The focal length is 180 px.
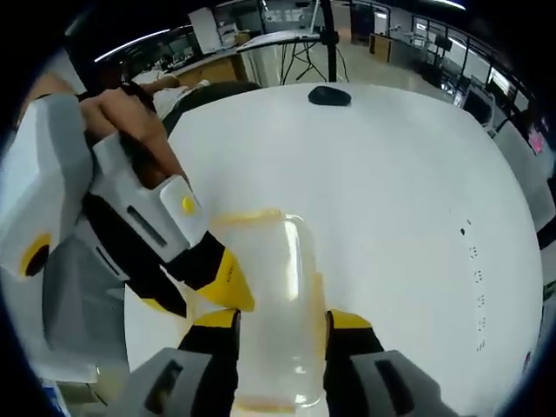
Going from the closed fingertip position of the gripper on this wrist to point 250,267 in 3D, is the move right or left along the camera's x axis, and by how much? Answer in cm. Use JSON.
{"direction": "left", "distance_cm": 4.6}

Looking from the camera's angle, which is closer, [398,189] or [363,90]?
[398,189]

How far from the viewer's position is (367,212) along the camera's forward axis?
0.738 feet

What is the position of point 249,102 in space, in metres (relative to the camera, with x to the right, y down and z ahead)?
(-0.077, -0.310, 0.399)

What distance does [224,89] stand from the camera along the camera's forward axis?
719 millimetres

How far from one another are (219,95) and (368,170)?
31.93 inches

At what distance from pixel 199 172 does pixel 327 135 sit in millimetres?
243

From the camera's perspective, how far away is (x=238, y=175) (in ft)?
0.930

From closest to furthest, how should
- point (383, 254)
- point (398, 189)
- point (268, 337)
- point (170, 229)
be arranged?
point (170, 229) < point (268, 337) < point (383, 254) < point (398, 189)

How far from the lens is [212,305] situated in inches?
7.87

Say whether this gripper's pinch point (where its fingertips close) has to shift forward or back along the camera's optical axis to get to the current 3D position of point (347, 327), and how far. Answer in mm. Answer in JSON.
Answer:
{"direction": "back", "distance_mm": 48}

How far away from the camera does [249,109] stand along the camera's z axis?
1.248ft

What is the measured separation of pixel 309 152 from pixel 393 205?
6.17 inches

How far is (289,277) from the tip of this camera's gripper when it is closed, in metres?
0.077

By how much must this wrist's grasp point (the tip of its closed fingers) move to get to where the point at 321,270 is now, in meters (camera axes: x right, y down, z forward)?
(0.038, 0.001, 0.075)

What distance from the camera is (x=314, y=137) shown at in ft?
0.984

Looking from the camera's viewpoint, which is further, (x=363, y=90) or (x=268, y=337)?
(x=363, y=90)

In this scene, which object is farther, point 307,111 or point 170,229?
point 307,111

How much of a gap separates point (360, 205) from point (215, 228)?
0.203 metres

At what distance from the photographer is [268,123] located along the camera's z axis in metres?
0.338

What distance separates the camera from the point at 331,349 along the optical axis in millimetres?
69

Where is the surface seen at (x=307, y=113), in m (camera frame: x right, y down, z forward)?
(0.059, -0.234, 0.341)

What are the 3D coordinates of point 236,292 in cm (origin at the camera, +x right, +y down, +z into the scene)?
(-2.4, 4.0, 9.7)

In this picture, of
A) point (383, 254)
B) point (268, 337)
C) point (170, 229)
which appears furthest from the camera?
point (383, 254)

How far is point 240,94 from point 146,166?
0.523 m

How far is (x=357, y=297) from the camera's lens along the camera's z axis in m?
0.182

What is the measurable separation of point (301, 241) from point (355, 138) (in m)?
0.219
